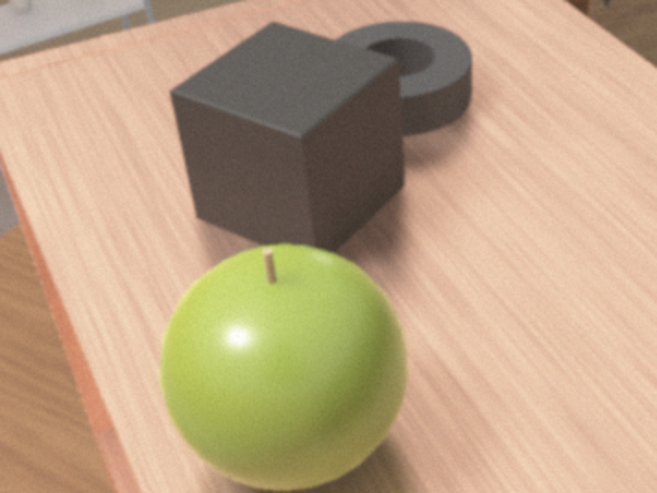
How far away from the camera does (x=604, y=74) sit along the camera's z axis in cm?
47.5

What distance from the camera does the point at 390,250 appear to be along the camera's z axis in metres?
0.395

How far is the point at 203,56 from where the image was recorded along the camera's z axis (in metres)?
0.513

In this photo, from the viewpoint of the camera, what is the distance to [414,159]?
1.433 ft

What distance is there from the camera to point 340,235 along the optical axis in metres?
0.395

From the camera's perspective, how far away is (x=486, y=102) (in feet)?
1.525

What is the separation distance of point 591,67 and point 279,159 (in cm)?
18.2

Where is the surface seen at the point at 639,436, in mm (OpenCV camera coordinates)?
(92, 57, 318)

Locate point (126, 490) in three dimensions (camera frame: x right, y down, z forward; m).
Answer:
(-0.112, 0.136, 0.623)

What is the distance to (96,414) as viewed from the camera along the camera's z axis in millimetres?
649

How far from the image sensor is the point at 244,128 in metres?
0.369

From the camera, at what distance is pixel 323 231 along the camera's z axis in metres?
0.385

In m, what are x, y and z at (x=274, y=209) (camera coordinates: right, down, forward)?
(-0.019, -0.013, 0.385)
